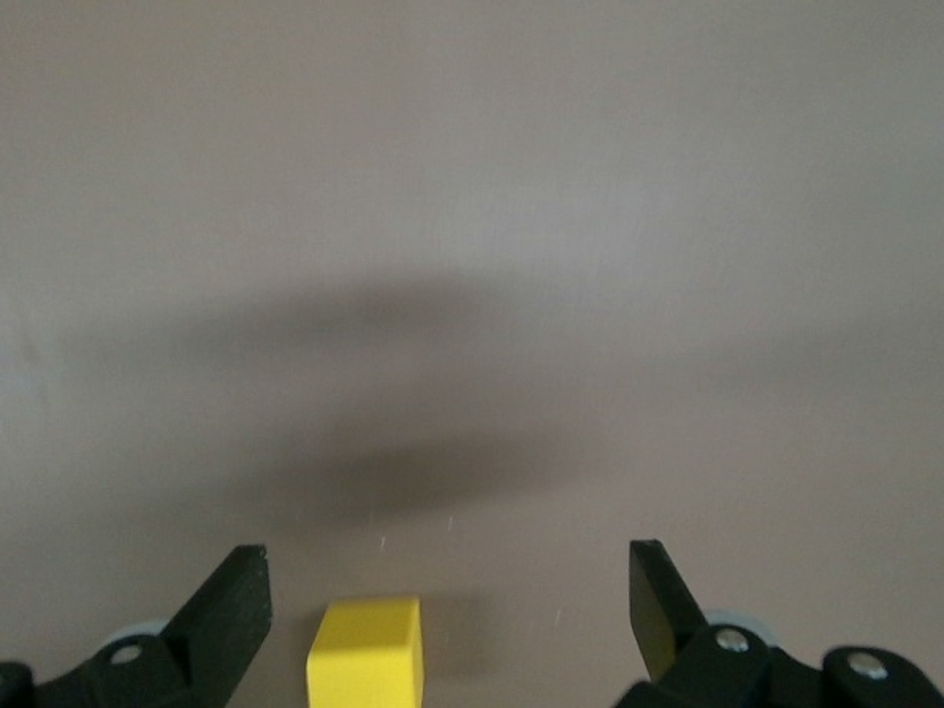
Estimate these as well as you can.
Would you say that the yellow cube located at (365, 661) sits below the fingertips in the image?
yes
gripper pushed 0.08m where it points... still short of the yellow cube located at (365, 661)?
yes
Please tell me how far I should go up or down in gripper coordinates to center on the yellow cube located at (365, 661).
down by 0.112m
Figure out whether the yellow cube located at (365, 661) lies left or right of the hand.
left
